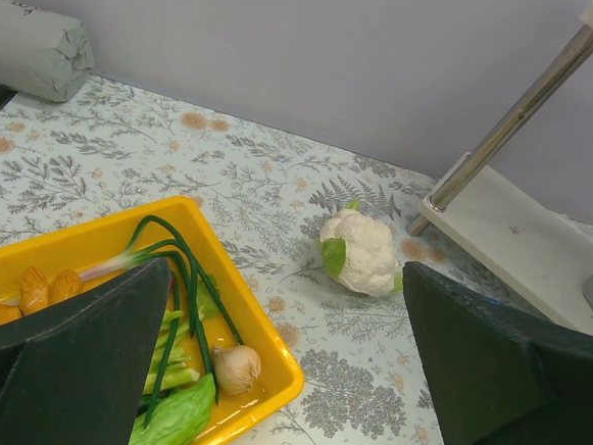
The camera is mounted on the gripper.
The side of the image the yellow tray at 78,248 must move toward to reach the metal bar at 586,40 is the right.
For the yellow tray at 78,248 versus the metal bar at 586,40 in the camera frame, the vertical direction is down.
